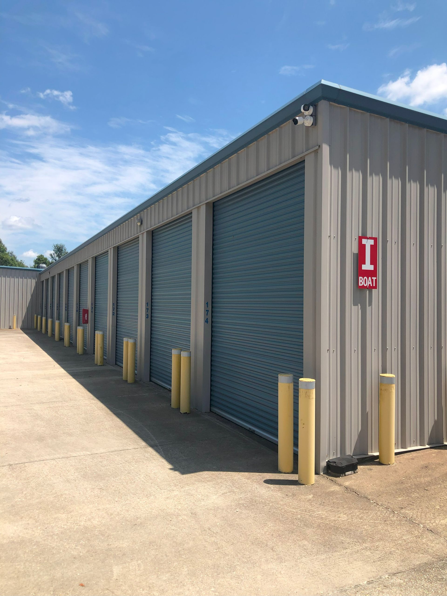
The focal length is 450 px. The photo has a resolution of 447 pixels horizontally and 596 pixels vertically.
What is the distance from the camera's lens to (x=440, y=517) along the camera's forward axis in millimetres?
4027

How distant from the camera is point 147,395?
9.55 metres

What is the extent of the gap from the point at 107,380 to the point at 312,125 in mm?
8252

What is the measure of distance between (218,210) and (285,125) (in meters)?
2.48

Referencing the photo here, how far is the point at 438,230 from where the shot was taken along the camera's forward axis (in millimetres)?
6344

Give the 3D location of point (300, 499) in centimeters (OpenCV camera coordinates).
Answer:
(75, 196, 441)

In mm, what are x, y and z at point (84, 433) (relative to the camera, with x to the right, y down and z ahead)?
(-2051, 2000, 6707)

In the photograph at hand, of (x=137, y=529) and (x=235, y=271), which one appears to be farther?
(x=235, y=271)

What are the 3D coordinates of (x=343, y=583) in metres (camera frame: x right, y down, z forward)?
(0.80, 1.91, 3.05)

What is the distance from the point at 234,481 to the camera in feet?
16.0

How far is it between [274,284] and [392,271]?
158 centimetres

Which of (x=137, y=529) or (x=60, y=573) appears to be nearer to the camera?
(x=60, y=573)

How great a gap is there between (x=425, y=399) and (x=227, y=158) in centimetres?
476

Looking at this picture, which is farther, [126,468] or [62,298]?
[62,298]

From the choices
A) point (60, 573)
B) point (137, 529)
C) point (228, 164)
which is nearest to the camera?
point (60, 573)

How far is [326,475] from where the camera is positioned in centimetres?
507

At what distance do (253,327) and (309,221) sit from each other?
2192 millimetres

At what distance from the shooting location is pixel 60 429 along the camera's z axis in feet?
22.7

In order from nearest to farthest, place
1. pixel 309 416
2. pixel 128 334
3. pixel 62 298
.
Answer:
pixel 309 416, pixel 128 334, pixel 62 298

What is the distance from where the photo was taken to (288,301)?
20.2ft

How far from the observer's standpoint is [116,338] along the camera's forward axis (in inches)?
579

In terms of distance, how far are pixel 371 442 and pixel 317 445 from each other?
87 cm

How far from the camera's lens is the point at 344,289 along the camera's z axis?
215 inches
